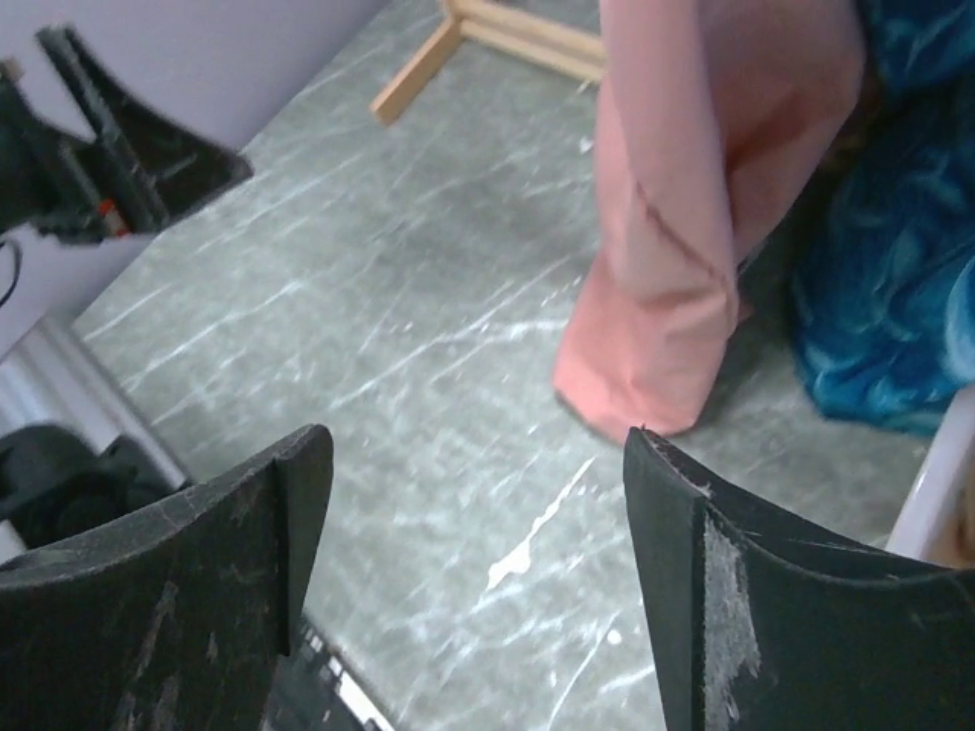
- the white basket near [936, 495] fingertip range: 11 inches.
